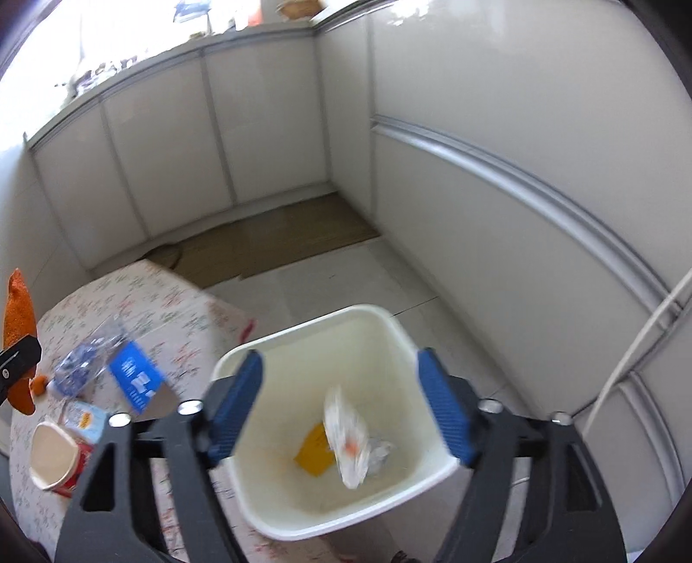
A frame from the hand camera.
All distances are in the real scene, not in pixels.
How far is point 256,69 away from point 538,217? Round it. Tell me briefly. The distance of point 256,69 from point 538,217 is about 92 cm.
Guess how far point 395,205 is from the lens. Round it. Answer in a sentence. The estimated depth of point 395,205 from the camera is 65 cm.
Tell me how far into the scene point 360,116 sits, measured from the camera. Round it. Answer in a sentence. From where the picture was taken, point 360,116 is about 62 cm away.
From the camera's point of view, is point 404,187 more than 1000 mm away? No
